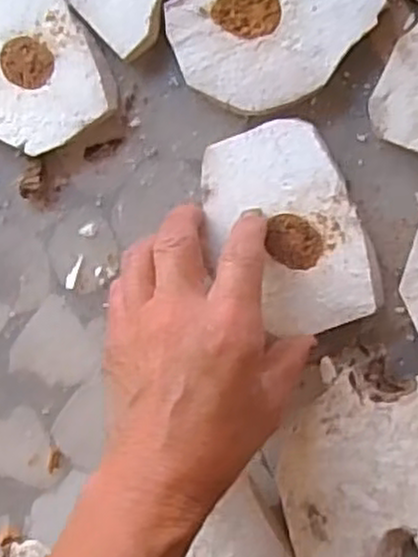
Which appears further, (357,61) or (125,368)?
(357,61)

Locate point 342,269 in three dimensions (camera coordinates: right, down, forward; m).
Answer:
(0.067, -0.005, 0.385)

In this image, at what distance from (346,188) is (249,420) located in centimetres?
13.3

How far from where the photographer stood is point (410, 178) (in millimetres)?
386

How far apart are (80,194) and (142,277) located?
0.08 metres

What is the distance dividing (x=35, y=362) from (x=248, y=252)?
180 mm

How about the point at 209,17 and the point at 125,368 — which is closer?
the point at 125,368

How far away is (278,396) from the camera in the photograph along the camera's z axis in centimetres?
35.8

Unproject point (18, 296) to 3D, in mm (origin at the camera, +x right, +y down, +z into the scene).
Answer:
(-117, 11, 455)

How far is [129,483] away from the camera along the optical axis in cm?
31.9

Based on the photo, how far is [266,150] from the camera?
0.39 meters

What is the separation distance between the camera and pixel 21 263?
0.45m

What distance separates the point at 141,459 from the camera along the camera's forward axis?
1.056ft

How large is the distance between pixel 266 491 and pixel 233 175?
0.17 metres

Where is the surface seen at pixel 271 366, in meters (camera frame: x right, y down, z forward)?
(0.029, 0.041, 0.364)

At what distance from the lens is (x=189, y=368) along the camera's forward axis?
327 millimetres

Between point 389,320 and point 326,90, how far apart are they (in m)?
0.12

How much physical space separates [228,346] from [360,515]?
12.7 centimetres

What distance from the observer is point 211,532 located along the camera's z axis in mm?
403

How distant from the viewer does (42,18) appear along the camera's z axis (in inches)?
15.65

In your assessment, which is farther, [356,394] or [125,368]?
[356,394]
